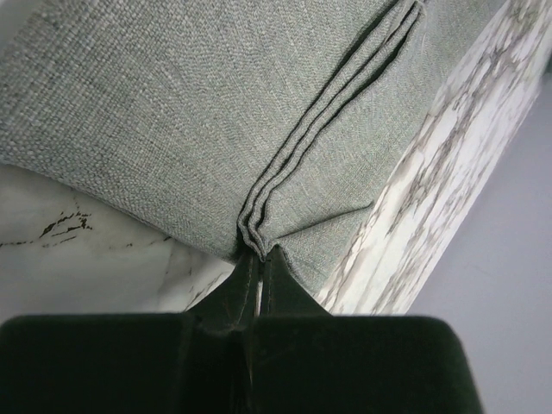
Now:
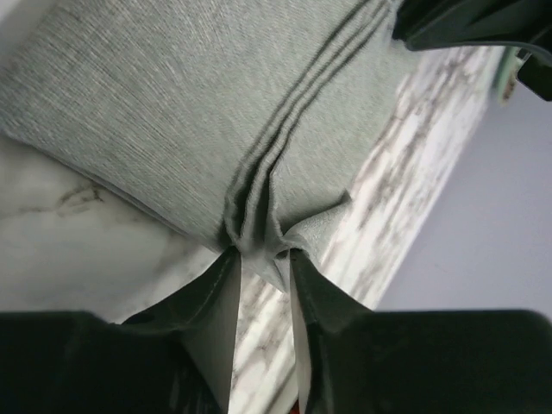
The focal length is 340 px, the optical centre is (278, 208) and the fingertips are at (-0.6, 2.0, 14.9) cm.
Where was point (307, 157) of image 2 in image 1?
[325, 175]
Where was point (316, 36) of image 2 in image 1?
[339, 31]
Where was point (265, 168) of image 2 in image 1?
[269, 189]
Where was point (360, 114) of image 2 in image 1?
[391, 126]
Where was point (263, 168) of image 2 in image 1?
[268, 190]
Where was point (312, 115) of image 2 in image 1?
[332, 134]
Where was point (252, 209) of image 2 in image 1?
[252, 227]
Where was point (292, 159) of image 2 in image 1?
[308, 179]
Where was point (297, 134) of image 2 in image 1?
[312, 154]
